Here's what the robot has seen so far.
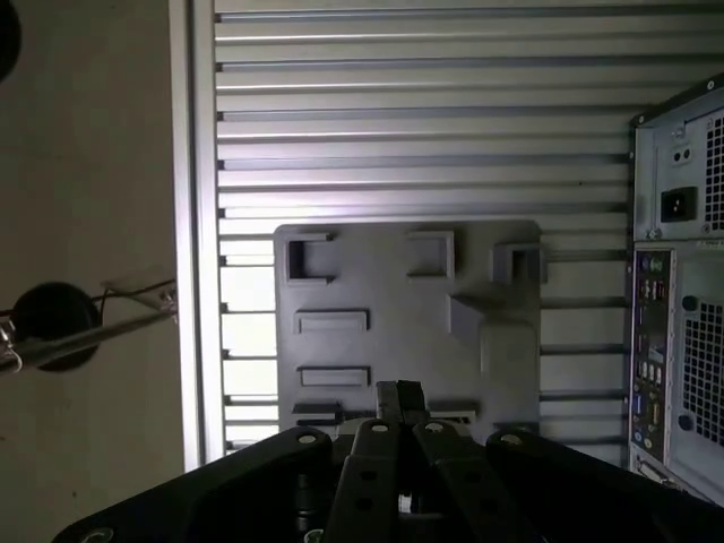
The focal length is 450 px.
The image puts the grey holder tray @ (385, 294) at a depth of 0.363 metres.
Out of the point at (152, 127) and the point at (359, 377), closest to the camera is the point at (359, 377).
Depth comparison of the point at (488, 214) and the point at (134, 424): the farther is the point at (134, 424).
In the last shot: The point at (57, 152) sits 1.138 metres from the camera.
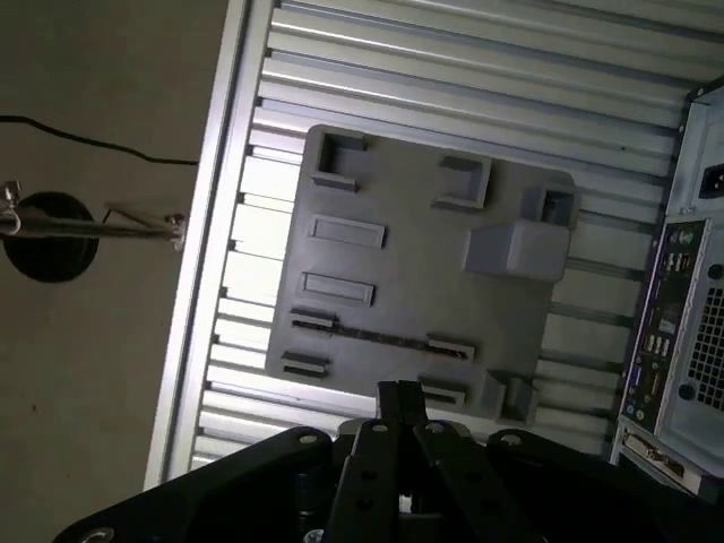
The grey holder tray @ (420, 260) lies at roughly 0.355 metres from the camera.
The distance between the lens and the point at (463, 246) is 0.355 metres.
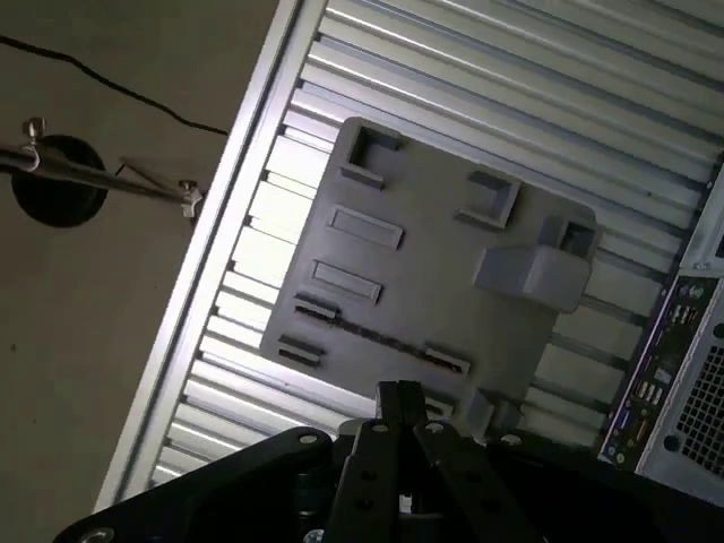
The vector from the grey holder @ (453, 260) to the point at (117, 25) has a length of 1.199 metres.
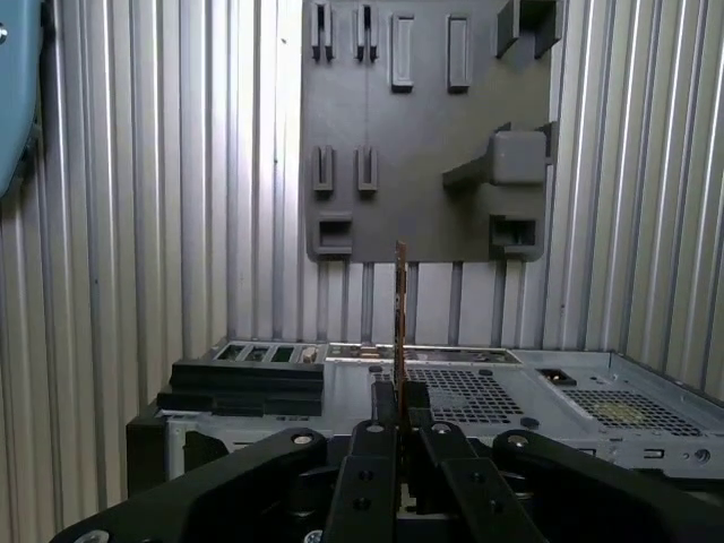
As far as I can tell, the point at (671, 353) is 0.405 metres from the camera.
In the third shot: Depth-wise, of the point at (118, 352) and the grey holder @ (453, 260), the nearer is the grey holder @ (453, 260).
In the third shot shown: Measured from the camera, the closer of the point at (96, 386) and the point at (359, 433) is the point at (359, 433).
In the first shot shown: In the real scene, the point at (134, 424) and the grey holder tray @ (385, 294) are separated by 1.074 metres, point to point.
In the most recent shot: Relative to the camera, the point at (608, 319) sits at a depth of 0.400 metres.
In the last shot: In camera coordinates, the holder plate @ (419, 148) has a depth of 0.369 metres.
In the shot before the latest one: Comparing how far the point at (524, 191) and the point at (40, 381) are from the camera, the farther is the point at (40, 381).
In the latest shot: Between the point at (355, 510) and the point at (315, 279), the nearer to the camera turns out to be the point at (355, 510).
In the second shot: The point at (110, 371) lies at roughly 1.146 metres from the camera.
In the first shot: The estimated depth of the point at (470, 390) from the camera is 0.367 metres.
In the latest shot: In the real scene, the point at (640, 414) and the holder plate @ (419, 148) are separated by 0.252 metres, point to point.
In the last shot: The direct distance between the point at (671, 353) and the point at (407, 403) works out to 0.375 metres.
